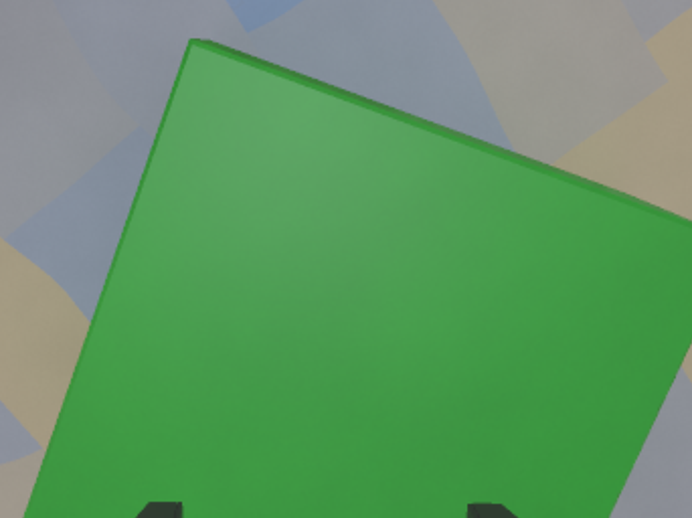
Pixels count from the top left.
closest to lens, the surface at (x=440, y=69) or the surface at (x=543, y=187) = The surface at (x=543, y=187).
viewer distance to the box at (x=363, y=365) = 17 cm.
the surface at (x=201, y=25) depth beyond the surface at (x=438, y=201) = 4 cm.
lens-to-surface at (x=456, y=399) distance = 17 cm.
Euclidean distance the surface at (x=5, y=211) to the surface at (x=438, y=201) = 10 cm.
